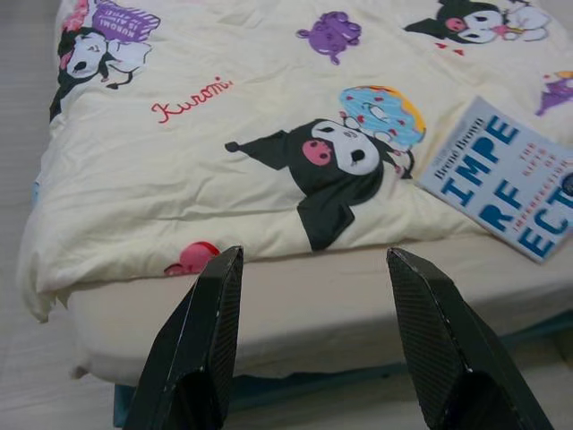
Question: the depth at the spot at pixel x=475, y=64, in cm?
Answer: 62 centimetres

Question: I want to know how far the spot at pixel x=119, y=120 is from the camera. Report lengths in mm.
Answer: 494 millimetres

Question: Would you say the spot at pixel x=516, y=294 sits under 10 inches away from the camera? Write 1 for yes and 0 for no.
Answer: 0

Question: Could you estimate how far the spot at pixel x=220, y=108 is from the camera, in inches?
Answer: 20 inches

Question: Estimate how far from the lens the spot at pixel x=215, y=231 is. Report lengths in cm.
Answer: 43 centimetres

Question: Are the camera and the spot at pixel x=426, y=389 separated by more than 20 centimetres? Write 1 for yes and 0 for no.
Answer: 0

